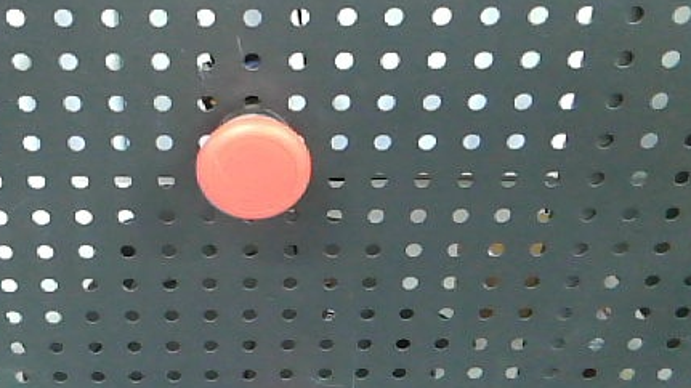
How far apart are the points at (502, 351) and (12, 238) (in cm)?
20.6
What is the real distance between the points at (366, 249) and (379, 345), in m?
0.05
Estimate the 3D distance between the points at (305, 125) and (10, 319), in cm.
14.5
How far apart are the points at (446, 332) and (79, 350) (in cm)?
15.2
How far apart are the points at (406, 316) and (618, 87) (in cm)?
12.0
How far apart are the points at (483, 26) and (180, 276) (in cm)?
14.6
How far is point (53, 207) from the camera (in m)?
0.29
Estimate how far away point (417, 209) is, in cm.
29.5
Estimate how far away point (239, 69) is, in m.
0.27
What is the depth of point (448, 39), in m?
0.27
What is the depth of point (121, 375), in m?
0.33
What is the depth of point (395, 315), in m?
0.32
